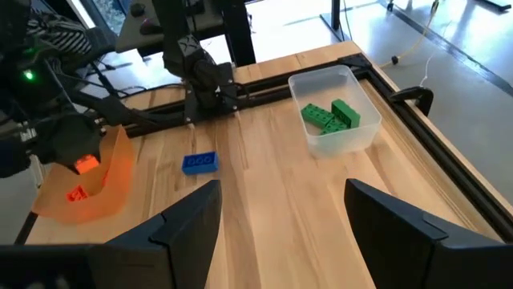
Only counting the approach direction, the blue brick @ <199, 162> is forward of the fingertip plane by 35cm.
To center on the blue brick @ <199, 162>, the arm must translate left.
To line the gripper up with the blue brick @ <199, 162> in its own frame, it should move 13cm to the left and 15cm down.
